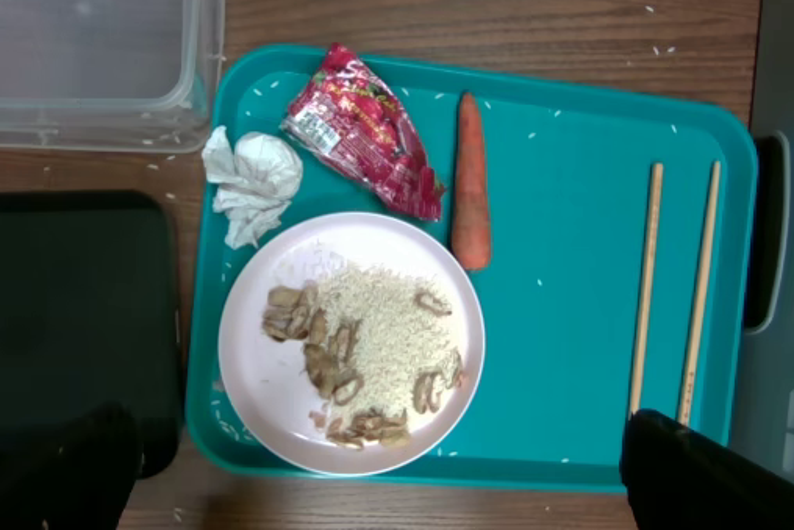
How far are the gripper fingertips from the tray at (569,171) (m)?
0.341 m.
